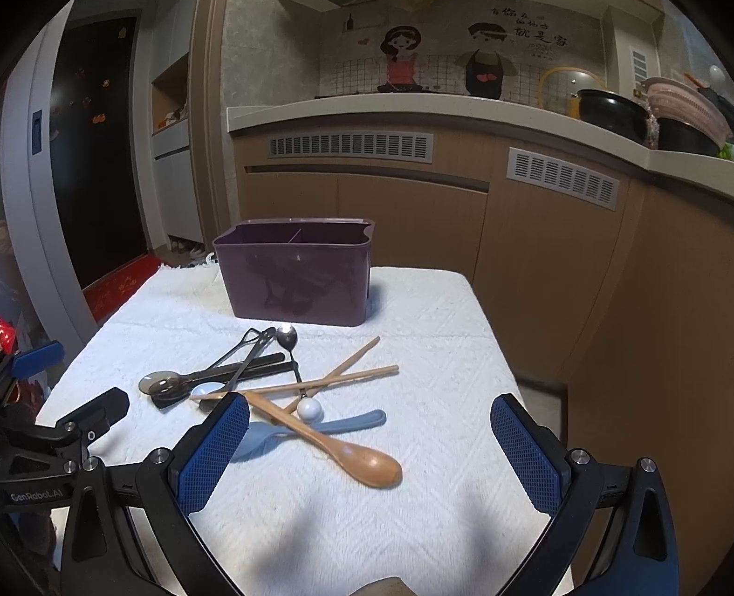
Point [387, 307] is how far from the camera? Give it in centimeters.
37.7cm

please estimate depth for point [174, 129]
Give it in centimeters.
129.6cm

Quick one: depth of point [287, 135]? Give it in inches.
32.3in

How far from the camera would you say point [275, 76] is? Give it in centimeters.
96.0cm

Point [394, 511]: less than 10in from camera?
yep

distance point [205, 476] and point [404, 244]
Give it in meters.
0.798m

